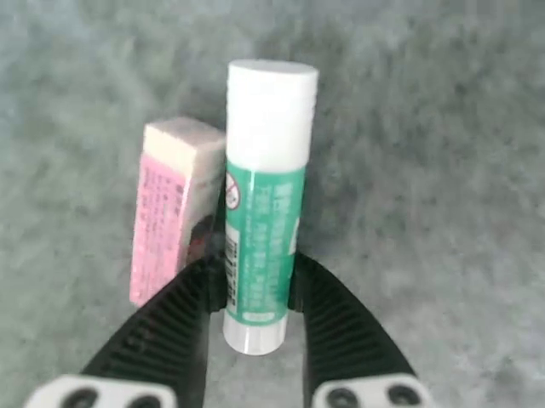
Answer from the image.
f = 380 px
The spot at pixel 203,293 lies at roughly 4.3 inches from the camera.
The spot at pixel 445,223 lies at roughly 4.5 inches from the camera.
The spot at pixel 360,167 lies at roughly 4.2 inches from the camera.
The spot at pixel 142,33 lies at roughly 3.7 inches from the camera.
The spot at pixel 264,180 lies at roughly 3.6 inches from the camera.
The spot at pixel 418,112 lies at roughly 3.9 inches from the camera.
